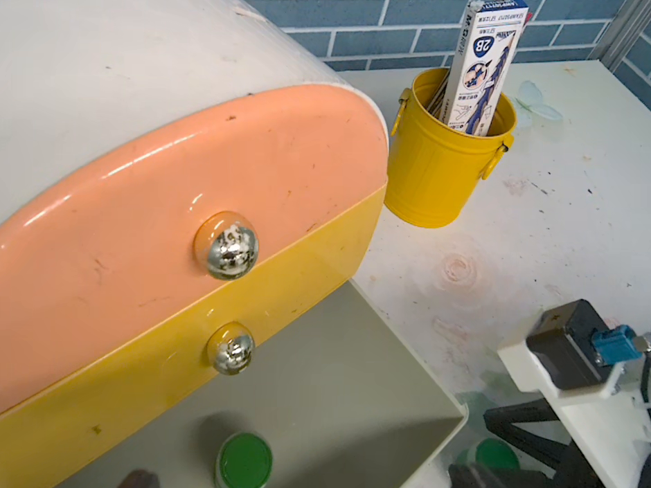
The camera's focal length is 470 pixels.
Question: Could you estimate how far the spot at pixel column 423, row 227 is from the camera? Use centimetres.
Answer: 48.0 centimetres

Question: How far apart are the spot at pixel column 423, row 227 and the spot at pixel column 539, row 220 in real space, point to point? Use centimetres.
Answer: 13.8 centimetres

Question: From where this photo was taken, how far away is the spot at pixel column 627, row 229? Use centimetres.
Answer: 53.8 centimetres

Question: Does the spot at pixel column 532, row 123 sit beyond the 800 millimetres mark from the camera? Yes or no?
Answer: no

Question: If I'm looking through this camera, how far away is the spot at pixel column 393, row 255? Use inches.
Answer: 17.8 inches

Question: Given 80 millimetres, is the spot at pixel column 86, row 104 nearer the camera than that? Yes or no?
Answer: no

